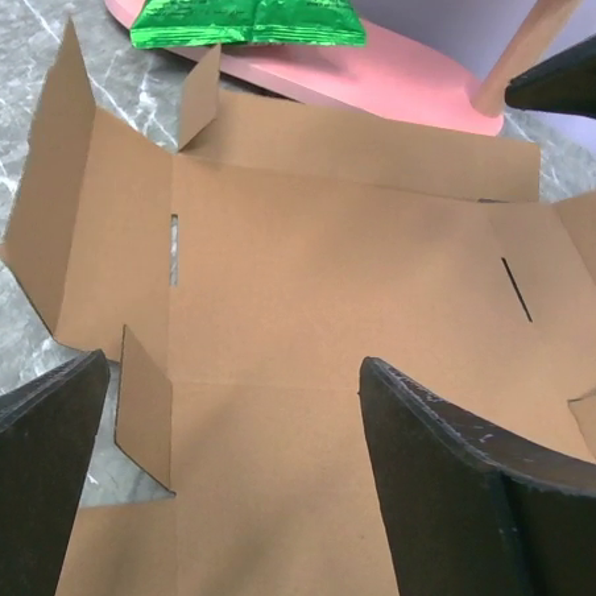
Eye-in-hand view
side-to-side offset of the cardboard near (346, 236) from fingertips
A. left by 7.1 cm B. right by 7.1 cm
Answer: B
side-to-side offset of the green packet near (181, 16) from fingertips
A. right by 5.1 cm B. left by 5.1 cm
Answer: B
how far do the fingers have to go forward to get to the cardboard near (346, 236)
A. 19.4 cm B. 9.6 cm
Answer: A
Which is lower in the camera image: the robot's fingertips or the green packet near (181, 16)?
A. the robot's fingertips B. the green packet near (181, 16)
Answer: A
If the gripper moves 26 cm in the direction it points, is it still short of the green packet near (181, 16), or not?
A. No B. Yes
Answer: B
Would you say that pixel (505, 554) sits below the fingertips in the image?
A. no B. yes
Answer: B
